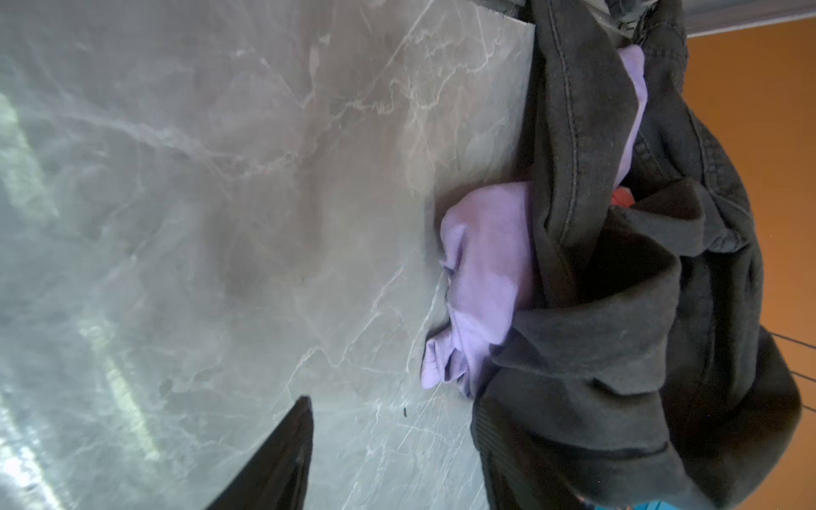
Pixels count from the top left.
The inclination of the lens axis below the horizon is 46°.
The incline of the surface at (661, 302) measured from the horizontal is 28°.
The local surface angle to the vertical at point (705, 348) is 21°.
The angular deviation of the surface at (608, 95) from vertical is 41°.
